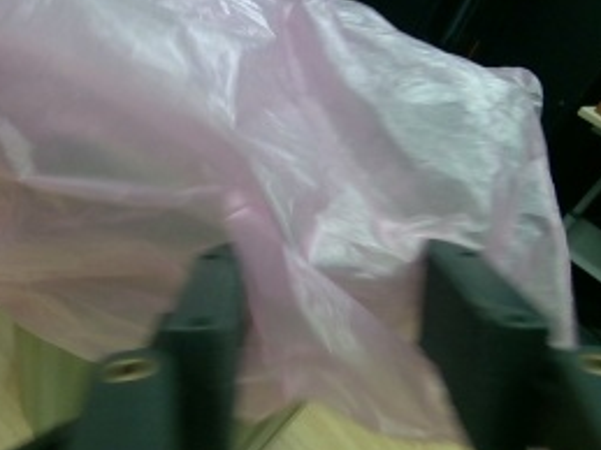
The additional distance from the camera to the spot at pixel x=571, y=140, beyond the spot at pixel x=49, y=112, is 1512 mm.
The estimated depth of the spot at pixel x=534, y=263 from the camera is 124 mm.
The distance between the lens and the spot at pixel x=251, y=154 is 110 mm.
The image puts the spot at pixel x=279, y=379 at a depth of 104 mm.
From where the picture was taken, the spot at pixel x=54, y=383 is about 220 mm away.
